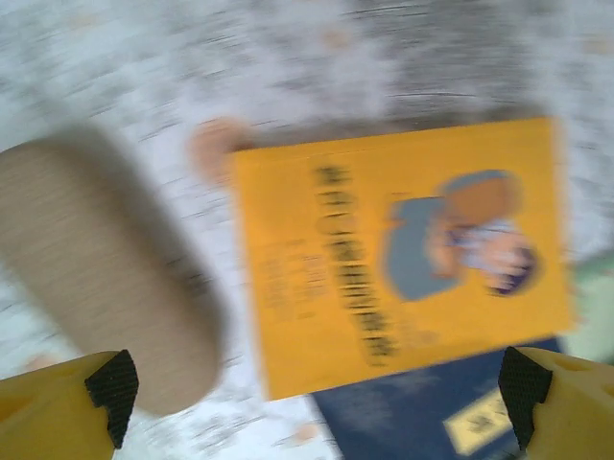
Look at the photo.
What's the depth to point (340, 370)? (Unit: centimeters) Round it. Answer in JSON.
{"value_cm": 22}
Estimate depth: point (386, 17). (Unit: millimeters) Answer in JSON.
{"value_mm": 219}
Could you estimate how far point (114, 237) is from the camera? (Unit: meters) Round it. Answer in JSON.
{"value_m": 0.18}
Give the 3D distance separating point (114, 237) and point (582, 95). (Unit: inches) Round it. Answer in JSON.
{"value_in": 12}
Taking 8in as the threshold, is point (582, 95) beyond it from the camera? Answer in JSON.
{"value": true}
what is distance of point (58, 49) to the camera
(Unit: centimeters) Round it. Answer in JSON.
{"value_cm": 19}
